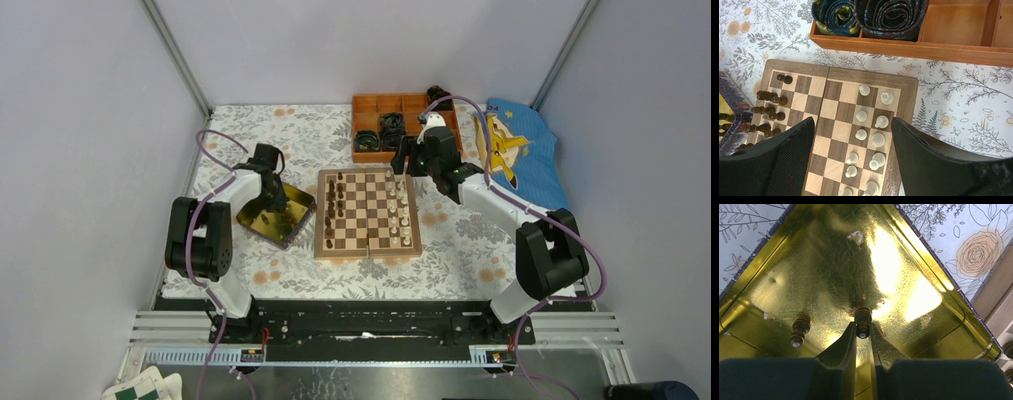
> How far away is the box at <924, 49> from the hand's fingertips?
0.158 metres
